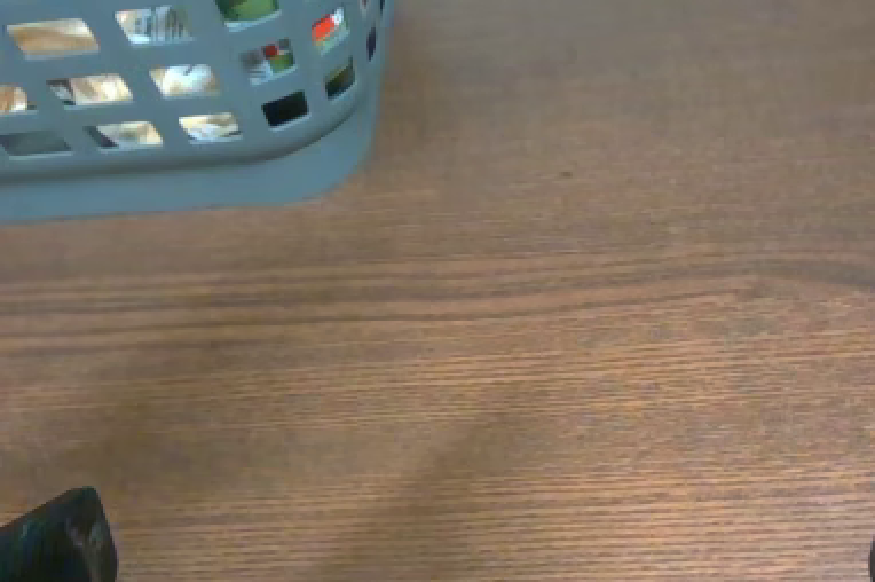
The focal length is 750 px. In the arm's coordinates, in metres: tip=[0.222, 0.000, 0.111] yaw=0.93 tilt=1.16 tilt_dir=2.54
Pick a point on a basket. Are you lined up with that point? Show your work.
Basket: at (79, 42)
Going straight down, the gripper lands: below the picture
Offset right in the picture: about -0.147 m
Offset up in the picture: about 0.182 m
Picture right, in the arm's axes = (cos(yaw), sin(yaw)) = (cos(0.93), sin(0.93)) = (0.598, 0.802)
Picture up, in the arm's axes = (-sin(yaw), cos(yaw)) = (-0.802, 0.598)
Move = offset right * picture right + offset up * picture up = -0.147 * (0.598, 0.802) + 0.182 * (-0.802, 0.598) = (-0.234, -0.009) m
Target = tip + move = (0.222, 0.000) + (-0.234, -0.009) = (-0.012, -0.009) m
Length of the move = sqrt((-0.234)^2 + (-0.009)^2) = 0.234 m
Lined up (within 0.02 m)? 0.234 >= 0.02, so no
